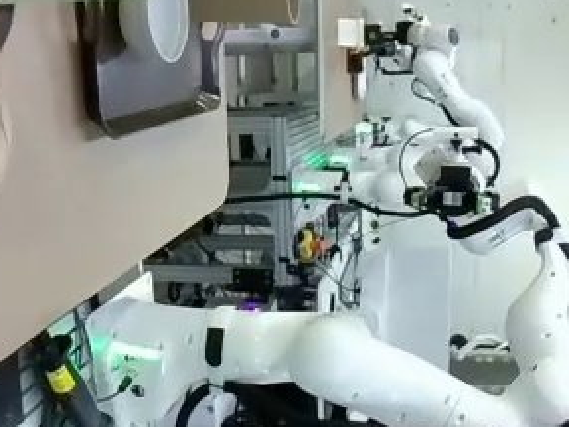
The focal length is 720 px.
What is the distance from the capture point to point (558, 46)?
434.4 centimetres

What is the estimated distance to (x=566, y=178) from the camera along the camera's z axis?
4.528 meters

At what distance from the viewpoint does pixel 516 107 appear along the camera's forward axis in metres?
4.454

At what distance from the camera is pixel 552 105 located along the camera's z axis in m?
4.430

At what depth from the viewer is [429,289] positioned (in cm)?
260.3

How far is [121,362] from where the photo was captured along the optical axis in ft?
3.350

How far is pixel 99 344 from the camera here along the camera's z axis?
1.015m
